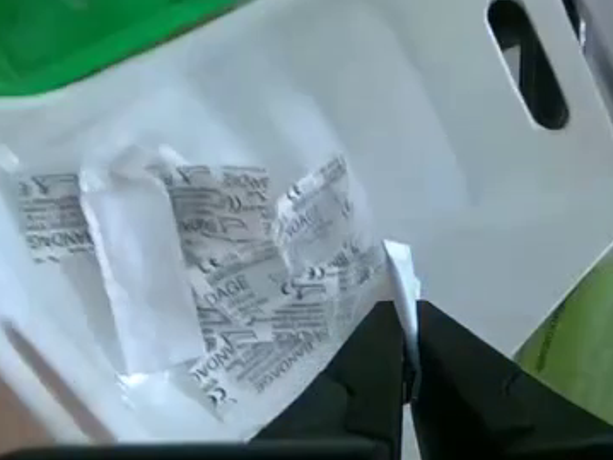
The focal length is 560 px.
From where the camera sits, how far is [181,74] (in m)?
0.205

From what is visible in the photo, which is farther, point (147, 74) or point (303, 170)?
point (303, 170)

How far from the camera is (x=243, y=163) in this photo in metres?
0.216

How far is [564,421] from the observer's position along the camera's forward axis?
0.193ft

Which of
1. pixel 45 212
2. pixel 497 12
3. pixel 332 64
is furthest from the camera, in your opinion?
pixel 332 64

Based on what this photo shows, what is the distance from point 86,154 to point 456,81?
15.0 centimetres

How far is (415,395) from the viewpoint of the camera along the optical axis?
9.0 centimetres

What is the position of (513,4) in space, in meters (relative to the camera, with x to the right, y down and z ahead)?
(0.077, -0.085, 0.200)

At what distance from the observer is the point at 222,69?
0.212 m

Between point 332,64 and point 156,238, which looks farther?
point 332,64

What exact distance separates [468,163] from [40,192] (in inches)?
7.00

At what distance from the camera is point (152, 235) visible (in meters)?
0.192

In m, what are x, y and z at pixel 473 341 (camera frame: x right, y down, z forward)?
(0.026, 0.017, 0.083)

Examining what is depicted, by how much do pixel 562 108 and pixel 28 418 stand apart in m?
0.222

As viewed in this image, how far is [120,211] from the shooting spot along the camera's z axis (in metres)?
0.188

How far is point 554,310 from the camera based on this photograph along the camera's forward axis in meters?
0.182

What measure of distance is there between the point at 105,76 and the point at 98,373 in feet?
0.330

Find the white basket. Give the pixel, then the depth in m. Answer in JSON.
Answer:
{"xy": [364, 55], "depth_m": 0.239}
